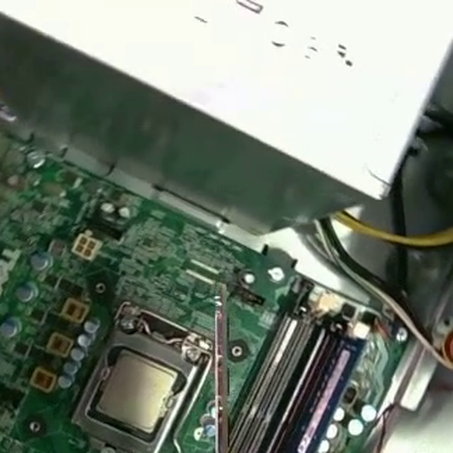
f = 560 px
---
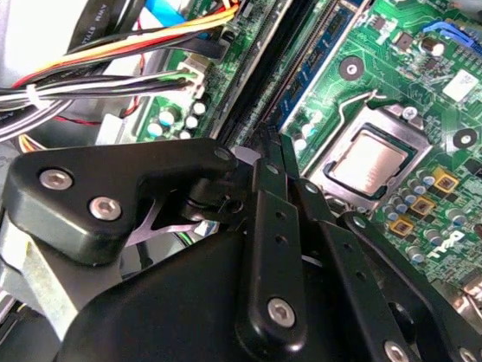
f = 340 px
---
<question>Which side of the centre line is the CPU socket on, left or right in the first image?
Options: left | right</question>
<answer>left</answer>
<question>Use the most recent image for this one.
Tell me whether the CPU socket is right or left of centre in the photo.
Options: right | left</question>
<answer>right</answer>
